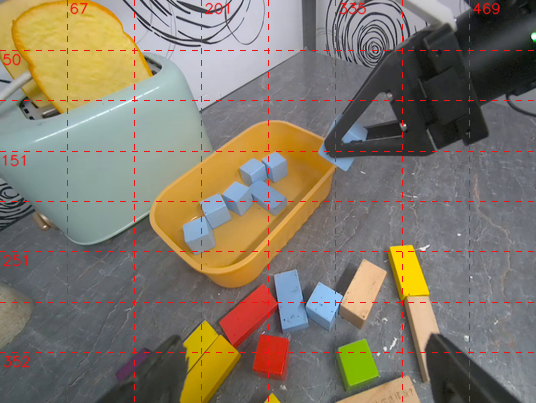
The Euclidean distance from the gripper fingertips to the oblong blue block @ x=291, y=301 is 20.5 cm.
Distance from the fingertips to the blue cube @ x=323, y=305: 18.7 cm.
